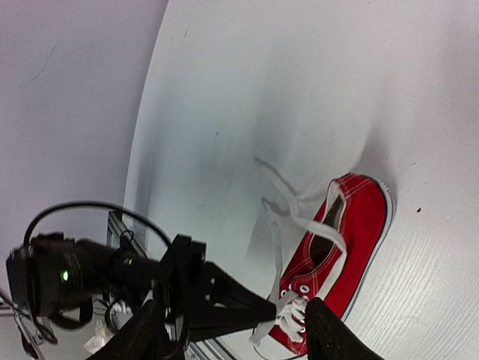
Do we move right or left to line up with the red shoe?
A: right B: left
A
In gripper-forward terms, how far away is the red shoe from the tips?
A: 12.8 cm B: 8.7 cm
B
